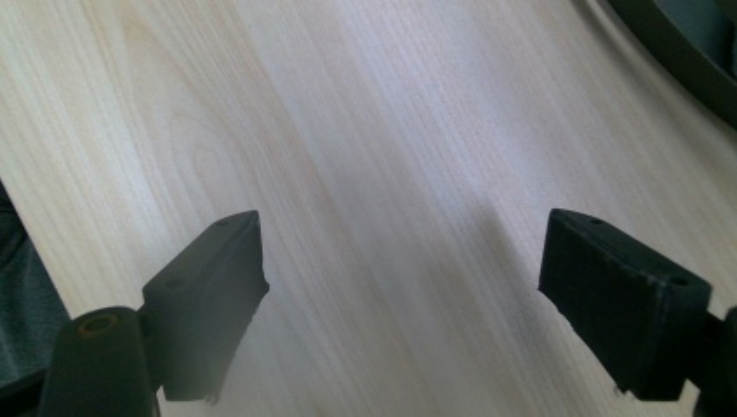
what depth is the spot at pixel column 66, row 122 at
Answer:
It's roughly 0.139 metres from the lens.
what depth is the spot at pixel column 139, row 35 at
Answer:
It's roughly 0.136 metres from the lens.
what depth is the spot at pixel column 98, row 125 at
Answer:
It's roughly 0.138 metres from the lens.
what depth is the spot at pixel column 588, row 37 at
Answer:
It's roughly 0.124 metres from the lens.
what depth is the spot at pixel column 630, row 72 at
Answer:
It's roughly 0.124 metres from the lens.
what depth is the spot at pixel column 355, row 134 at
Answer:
It's roughly 0.131 metres from the lens.
